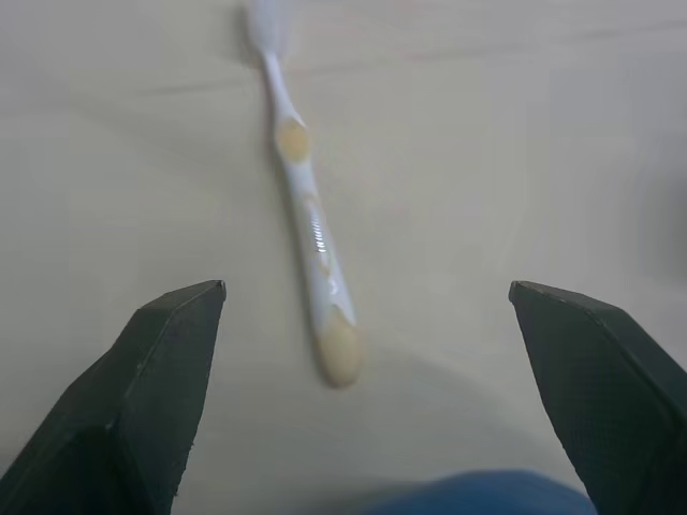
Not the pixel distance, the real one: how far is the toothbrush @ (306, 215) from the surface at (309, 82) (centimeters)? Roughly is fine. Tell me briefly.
Going straight from the toothbrush @ (306, 215) to the surface at (309, 82) covers 7 cm.
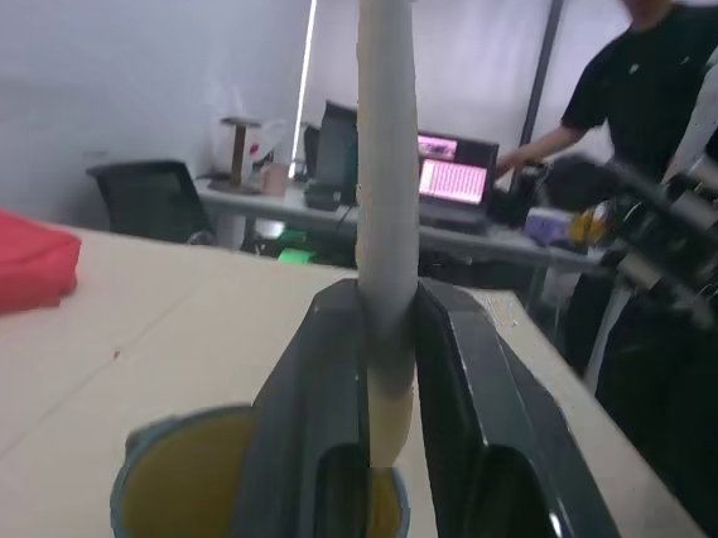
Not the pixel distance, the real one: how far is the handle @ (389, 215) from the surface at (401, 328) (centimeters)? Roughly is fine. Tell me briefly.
Going straight from the handle @ (389, 215) to the surface at (401, 328) covers 2 cm.
